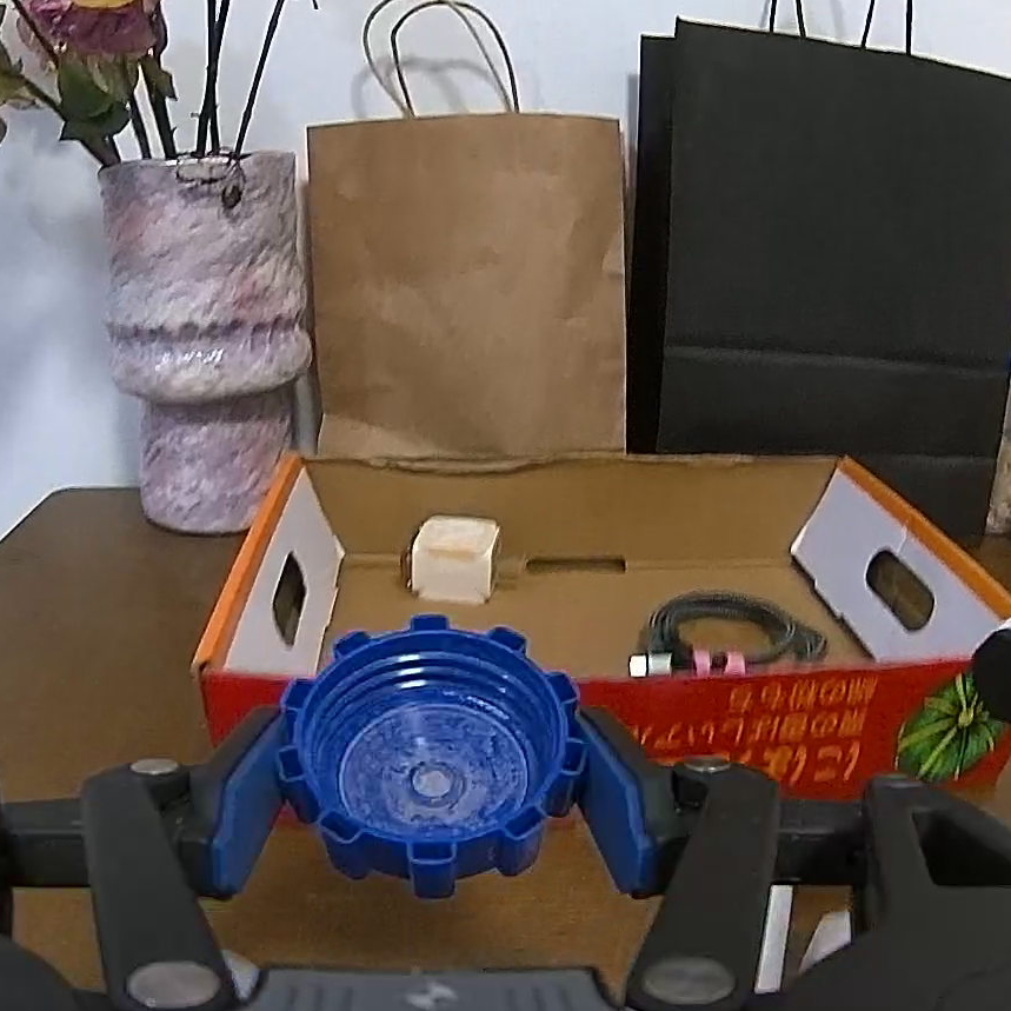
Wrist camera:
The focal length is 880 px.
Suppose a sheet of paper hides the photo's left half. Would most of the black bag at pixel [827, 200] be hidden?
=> no
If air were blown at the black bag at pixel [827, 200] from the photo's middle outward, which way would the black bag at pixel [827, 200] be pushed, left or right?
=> right
